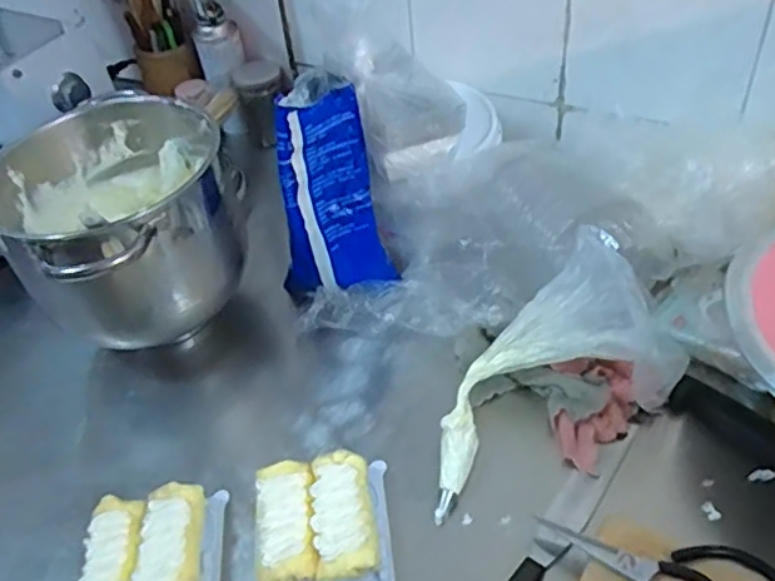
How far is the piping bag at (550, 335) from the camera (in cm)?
60.8
